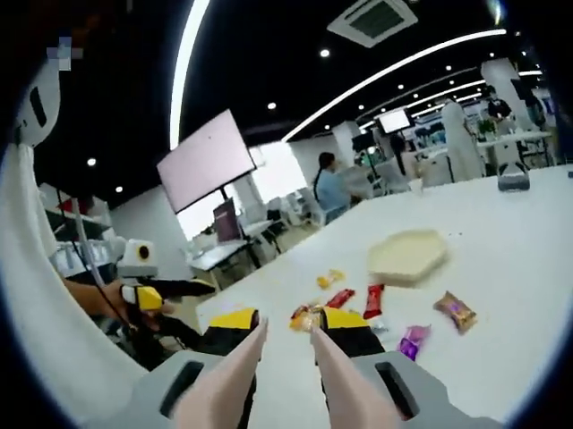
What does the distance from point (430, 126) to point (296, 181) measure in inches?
185.03

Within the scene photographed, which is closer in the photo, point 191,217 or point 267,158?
point 191,217

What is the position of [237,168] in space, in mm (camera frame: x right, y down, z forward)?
(-254, -257, 868)

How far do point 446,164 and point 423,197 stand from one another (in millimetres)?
1889

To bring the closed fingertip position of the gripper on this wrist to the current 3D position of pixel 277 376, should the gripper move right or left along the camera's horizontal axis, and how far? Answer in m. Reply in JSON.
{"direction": "left", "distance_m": 0.032}

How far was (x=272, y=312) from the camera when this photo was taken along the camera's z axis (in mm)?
443

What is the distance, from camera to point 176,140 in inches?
98.27

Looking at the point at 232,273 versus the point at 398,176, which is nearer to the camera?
the point at 398,176

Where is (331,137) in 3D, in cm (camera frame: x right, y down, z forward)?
(137.1, -279.7, 573.2)

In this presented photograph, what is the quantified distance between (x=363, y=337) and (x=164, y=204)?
509.1 centimetres

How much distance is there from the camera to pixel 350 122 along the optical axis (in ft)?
17.817

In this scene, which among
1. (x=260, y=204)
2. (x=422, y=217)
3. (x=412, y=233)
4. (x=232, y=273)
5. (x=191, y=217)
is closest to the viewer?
(x=412, y=233)

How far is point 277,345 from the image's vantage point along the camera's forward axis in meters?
0.316

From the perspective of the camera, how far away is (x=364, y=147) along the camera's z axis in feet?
11.807

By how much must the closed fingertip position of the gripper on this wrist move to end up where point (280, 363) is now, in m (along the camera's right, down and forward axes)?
(-0.028, 0.195, 0.138)

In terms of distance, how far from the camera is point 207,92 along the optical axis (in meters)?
2.225

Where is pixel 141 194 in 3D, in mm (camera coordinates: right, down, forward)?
(-3820, -697, 3714)

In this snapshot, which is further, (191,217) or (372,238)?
(191,217)

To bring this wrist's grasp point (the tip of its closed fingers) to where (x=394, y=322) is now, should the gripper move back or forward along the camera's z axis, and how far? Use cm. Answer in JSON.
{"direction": "forward", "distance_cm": 12.3}

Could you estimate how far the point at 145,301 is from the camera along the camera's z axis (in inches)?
7.56

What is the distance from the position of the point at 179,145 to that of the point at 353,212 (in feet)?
3.556

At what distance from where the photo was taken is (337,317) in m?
0.090

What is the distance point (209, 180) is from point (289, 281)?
2.178 feet

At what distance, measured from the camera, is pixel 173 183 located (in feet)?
3.121

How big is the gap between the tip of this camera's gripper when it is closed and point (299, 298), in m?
0.361

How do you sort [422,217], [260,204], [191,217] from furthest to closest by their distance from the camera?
[260,204] > [191,217] > [422,217]

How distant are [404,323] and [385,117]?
305.7 centimetres
